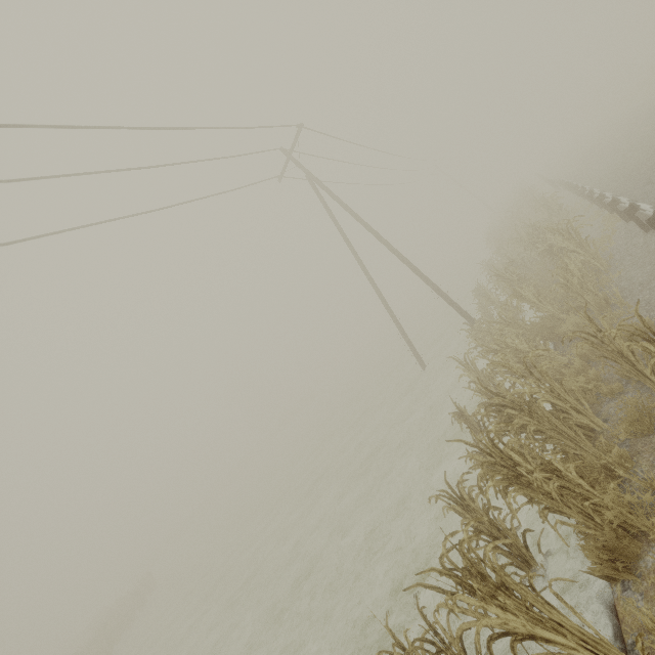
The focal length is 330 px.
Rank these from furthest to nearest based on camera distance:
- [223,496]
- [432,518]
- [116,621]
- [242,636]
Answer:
[223,496]
[116,621]
[242,636]
[432,518]

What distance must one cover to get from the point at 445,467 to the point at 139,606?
1369 inches

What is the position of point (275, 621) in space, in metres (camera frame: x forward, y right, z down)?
(10.30, -1.62, 9.25)

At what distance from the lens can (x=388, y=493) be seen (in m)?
11.0

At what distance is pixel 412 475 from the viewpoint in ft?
34.8

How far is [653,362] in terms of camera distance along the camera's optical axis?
3.77 meters

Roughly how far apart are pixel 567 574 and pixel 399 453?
26.9ft

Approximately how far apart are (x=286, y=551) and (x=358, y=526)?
5.37 metres

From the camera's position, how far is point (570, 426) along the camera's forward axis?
5.37 m

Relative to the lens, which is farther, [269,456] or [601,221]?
[269,456]

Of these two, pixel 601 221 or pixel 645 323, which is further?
pixel 601 221

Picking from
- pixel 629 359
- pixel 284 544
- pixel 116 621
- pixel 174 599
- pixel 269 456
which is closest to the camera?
pixel 629 359

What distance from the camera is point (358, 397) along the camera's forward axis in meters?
29.1

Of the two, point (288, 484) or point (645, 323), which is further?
point (288, 484)

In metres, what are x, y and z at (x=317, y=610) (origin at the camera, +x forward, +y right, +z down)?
(8.97, -0.27, 7.75)

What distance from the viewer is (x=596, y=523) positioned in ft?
12.5

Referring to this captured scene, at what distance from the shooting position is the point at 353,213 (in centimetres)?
1509

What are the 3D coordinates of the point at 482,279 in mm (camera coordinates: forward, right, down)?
(25484, 12065, -3703)

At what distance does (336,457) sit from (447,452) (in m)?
10.3

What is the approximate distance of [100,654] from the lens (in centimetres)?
2459

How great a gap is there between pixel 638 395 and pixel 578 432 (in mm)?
1264
